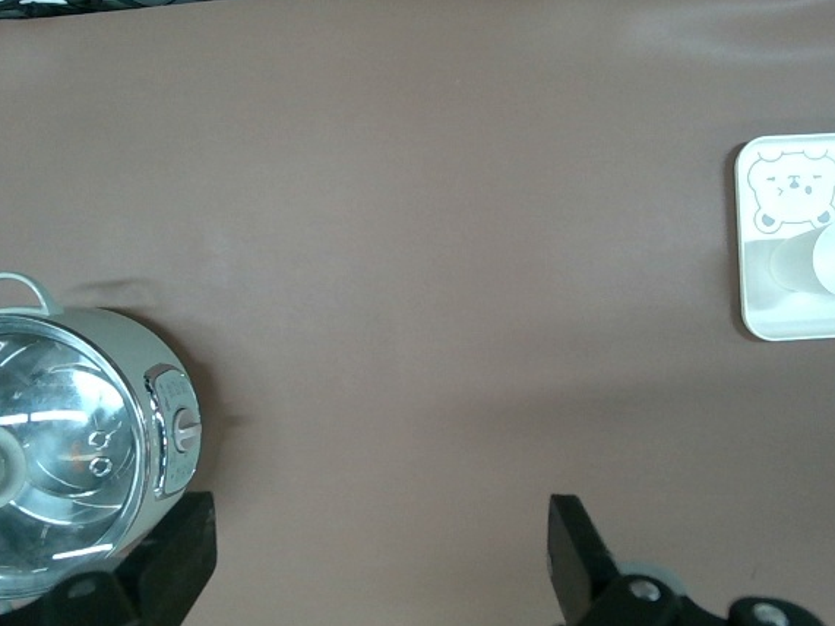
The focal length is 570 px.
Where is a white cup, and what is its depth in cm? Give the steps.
Position in the image: (832, 259)
Edges: (825, 227), (825, 291)
Span in pixels = 291 - 227 = 64 px
True span ≈ 6.2 cm
Distance from the camera = focal length × true span / span in pixels = 570 × 6.2 / 64 = 55.2 cm
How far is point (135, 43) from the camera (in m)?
0.606
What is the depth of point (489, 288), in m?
0.614
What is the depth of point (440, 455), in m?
0.614
